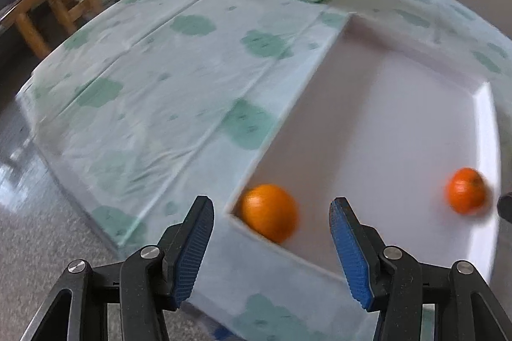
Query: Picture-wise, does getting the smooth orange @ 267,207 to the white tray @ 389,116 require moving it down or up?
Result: Up.
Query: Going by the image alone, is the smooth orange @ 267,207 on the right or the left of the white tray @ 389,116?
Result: Left.
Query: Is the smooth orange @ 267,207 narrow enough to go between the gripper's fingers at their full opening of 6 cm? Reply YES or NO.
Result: YES.
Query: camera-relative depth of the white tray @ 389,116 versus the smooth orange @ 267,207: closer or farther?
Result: Farther.
